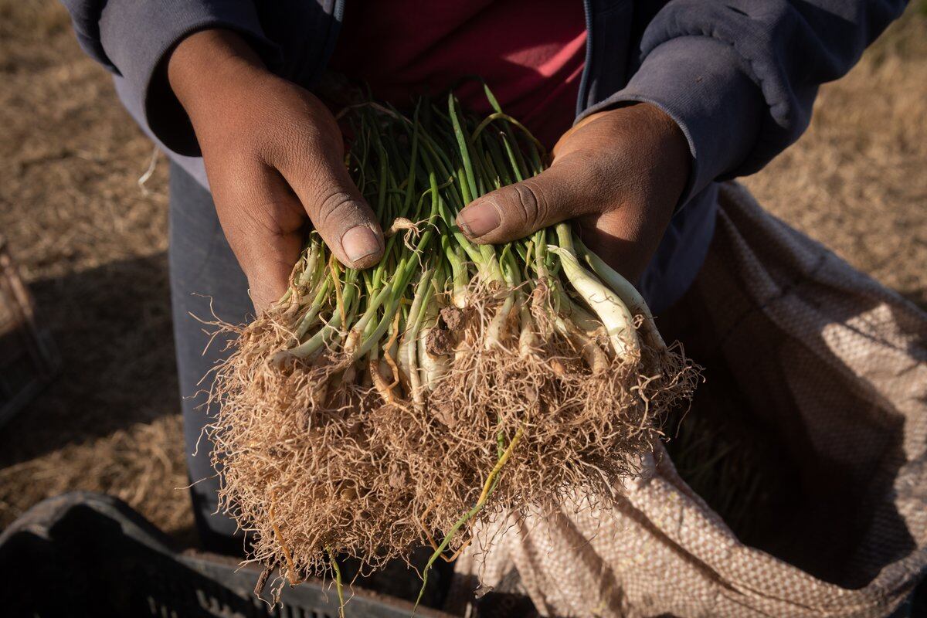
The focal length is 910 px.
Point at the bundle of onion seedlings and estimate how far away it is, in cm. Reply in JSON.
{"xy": [436, 364], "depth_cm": 46.1}
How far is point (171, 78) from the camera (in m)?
0.519
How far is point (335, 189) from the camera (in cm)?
47.0
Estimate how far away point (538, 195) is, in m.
0.465
